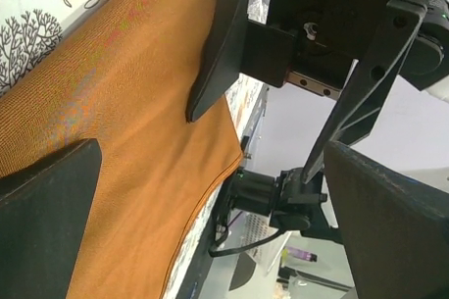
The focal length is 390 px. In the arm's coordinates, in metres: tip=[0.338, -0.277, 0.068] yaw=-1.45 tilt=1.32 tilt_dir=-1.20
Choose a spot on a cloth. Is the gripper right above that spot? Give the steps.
Cloth: pixel (116, 82)
Spot straight below the gripper: (100, 127)
Gap right in the image ≈ 0.015 m
Gap up in the image ≈ 0.013 m
Image right, in the arm's axes = (cos(yaw), sin(yaw)) = (cos(-1.45), sin(-1.45)) = (0.121, -0.993)
Image up, in the arm's axes = (-sin(yaw), cos(yaw)) = (0.993, 0.121)
Move = gap right × image right + gap up × image up = 0.015 × (0.121, -0.993) + 0.013 × (0.993, 0.121) = (0.015, -0.013) m
Goal = tip + move = (0.338, -0.277) + (0.015, -0.013) = (0.353, -0.290) m
Length of the move = √(0.015² + (-0.013)²) = 0.01985 m
Lined up (within 0.02 m)? 0.01985 < 0.02, so yes
